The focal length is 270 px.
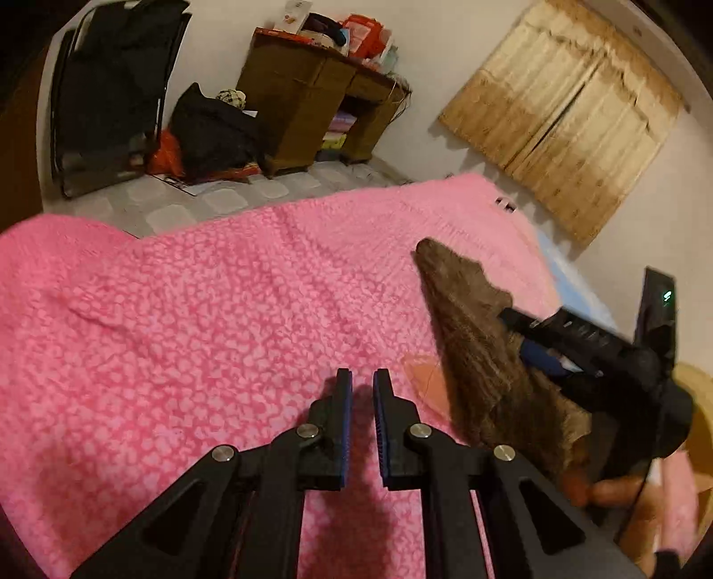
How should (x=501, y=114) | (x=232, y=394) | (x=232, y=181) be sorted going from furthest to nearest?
(x=501, y=114) > (x=232, y=181) > (x=232, y=394)

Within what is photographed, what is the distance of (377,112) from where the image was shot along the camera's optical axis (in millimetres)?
1461

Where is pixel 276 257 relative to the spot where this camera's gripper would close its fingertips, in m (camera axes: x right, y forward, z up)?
(-0.043, 0.008, 0.062)

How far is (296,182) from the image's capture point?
1305mm

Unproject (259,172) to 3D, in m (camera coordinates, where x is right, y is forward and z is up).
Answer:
(-0.487, 1.160, 0.662)

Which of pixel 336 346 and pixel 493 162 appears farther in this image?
pixel 493 162

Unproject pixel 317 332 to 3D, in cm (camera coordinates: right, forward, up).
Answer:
(-1.8, 11.9, -1.1)

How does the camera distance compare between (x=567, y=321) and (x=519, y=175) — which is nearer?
(x=567, y=321)

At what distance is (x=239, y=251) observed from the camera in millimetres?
125

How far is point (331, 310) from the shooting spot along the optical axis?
0.132 meters

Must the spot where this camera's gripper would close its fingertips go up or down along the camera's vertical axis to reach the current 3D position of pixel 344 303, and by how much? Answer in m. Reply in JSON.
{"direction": "up", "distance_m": 0.037}

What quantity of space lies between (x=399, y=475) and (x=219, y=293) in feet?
0.315

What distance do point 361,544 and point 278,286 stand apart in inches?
4.54

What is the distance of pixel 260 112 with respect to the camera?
104.8cm

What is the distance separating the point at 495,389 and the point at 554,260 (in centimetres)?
75.0

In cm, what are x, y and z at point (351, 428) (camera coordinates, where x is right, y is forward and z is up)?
(-0.3, 10.2, -4.7)

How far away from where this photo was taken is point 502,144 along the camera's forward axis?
144.8cm

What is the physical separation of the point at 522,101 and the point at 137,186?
2.263 metres

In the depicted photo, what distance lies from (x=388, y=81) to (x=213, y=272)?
1.812 m

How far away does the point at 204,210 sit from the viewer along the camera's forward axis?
0.896m

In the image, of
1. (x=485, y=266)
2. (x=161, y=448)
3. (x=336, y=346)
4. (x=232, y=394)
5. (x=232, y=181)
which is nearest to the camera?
(x=161, y=448)

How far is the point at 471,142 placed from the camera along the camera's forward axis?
1548mm

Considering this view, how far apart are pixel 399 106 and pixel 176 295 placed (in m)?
2.188

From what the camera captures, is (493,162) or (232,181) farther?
(493,162)

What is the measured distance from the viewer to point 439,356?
153mm

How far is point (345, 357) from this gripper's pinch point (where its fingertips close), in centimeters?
2.0

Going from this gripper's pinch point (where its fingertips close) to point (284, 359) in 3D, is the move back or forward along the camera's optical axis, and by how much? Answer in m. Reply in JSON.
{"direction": "back", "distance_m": 0.028}
